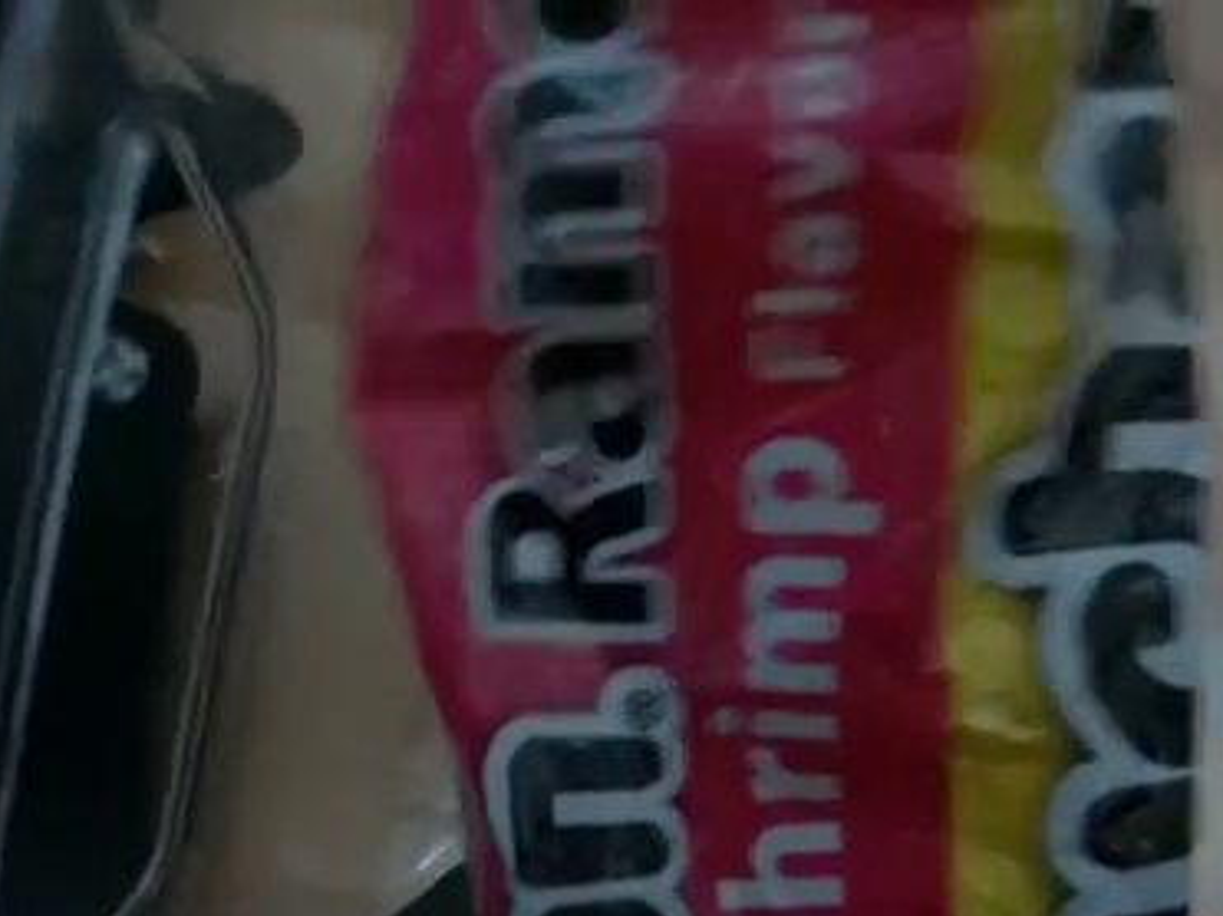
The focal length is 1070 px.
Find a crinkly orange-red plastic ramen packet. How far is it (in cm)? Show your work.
Pixel: (773, 393)
Opposite edges: (410, 593), (1198, 593)
Apparent size = 1198 - 410 = 788 px
True size ≈ 4.4 cm
Depth = focal length · true size / apparent size = 1070 · 4.4 / 788 = 6.0 cm
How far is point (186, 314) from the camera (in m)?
0.17
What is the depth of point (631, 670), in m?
0.06
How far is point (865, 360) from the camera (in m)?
0.06
